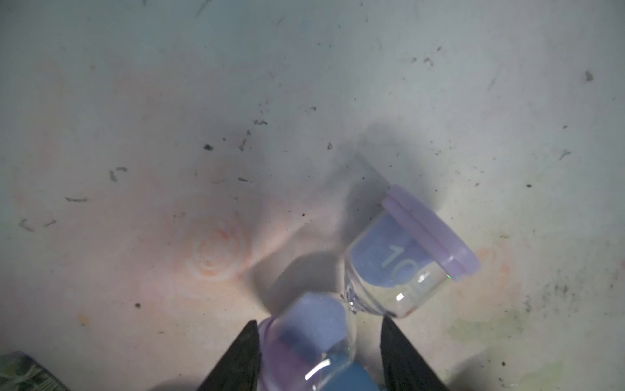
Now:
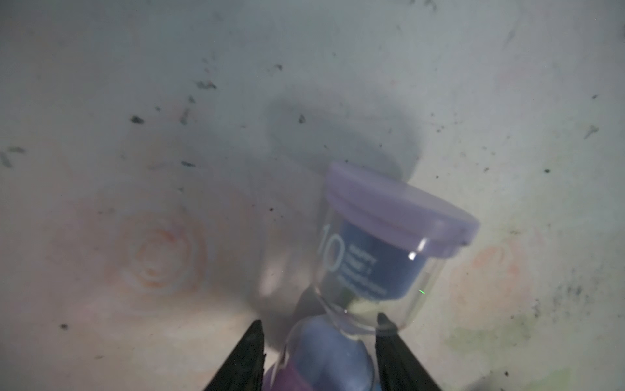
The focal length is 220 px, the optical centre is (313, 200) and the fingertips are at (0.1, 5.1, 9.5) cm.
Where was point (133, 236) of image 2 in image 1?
[197, 234]
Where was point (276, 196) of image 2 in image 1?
[308, 204]
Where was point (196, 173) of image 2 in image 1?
[248, 186]
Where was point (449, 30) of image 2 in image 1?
[443, 79]
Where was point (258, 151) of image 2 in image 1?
[295, 169]
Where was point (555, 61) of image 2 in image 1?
[530, 100]
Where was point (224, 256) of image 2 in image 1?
[264, 251]
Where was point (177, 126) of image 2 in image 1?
[237, 151]
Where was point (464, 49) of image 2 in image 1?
[456, 92]
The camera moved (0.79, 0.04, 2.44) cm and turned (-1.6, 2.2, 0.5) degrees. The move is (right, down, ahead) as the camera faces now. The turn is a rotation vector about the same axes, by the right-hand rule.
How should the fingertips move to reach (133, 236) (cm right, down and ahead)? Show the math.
Match in image 1: (197, 234)
Lens distortion: small
With the camera's turn undone = (197, 234) rotated by (1.6, -2.2, -0.5) degrees = (187, 229)
Disparity in x = 187 - 133 = 54 px
Pixels from centre = 187 - 313 = -126 px
Depth = (focal length * move right - pixels from centre * move ahead) / disparity = (220 * 0.79 - (-126) * 2.44) / 54 = (173.8 - (-307.44)) / 54 = 481.24 / 54 = 8.9 cm
Right of the camera = (x - centre x) * depth / focal length = (133 - 313) * 8.9 / 220 = -7.3 cm
Down from the camera = (y - centre y) * depth / focal length = (236 - 200) * 8.9 / 220 = 1.5 cm
From the fingertips = (right, down, depth) - fingertips = (-7.3, 1.5, 8.9) - (0.1, 5.1, 9.5) = (-7.4, -3.6, -0.6) cm
Would closing now pinch that exact spot? no
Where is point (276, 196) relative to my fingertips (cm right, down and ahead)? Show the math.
Match in image 1: (308, 204)
Lens distortion: small
With the camera's turn undone = (308, 204) rotated by (1.6, -2.2, -0.5) degrees = (300, 198)
Disparity in x = 300 - 276 = 24 px
Pixels from centre = 300 - 313 = -13 px
Depth = (focal length * move right - pixels from centre * move ahead) / disparity = (220 * 0.79 - (-13) * 2.44) / 24 = (173.8 - (-31.72)) / 24 = 205.52 / 24 = 8.6 cm
Right of the camera = (x - centre x) * depth / focal length = (276 - 313) * 8.6 / 220 = -1.4 cm
Down from the camera = (y - centre y) * depth / focal length = (196 - 200) * 8.6 / 220 = -0.2 cm
From the fingertips = (right, down, depth) - fingertips = (-1.4, -0.2, 8.6) - (0.1, 5.1, 9.5) = (-1.5, -5.3, -0.9) cm
Would closing now pinch that exact spot? no
